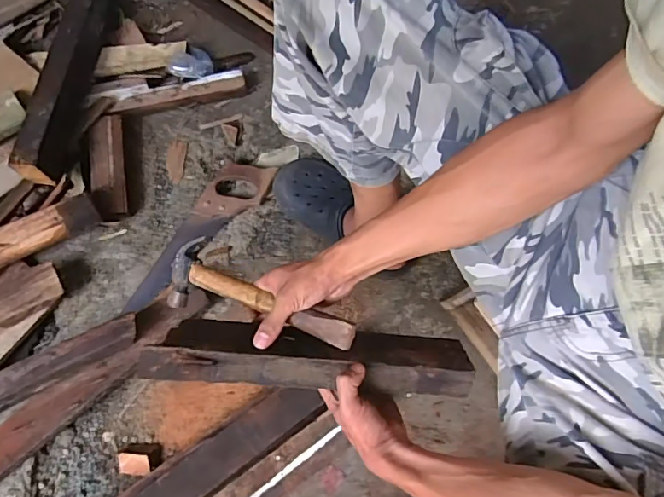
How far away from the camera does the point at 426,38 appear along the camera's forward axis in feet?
1.44

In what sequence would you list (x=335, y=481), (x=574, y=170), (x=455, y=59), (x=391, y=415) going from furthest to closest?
(x=335, y=481) → (x=391, y=415) → (x=455, y=59) → (x=574, y=170)

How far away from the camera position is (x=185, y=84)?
0.88 metres

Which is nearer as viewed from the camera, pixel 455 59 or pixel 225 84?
pixel 455 59

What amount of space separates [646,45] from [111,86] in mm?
825

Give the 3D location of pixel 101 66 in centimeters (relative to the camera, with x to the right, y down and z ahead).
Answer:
(-40.8, -32.2, 87.7)

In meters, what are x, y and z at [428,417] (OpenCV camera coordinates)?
(0.161, 0.283, 0.829)

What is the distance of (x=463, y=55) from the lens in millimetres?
442

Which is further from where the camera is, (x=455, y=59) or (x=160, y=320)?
(x=160, y=320)

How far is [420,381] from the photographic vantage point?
0.56 m

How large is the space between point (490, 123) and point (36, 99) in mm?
713

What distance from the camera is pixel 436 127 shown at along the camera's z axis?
474 millimetres

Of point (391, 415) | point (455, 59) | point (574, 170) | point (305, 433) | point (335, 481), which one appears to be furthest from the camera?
point (335, 481)

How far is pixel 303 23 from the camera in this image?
1.445 feet

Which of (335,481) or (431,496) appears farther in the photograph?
(335,481)

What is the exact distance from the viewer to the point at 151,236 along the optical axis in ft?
2.83

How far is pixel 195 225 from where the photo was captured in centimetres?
85.1

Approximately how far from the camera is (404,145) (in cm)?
51.8

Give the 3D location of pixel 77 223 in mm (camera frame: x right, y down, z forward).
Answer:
(-406, -39, 788)

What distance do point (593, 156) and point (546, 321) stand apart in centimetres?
16.2

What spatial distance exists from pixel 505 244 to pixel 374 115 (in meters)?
0.19

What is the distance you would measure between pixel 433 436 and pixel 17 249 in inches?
29.17

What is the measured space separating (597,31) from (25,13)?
3.646ft
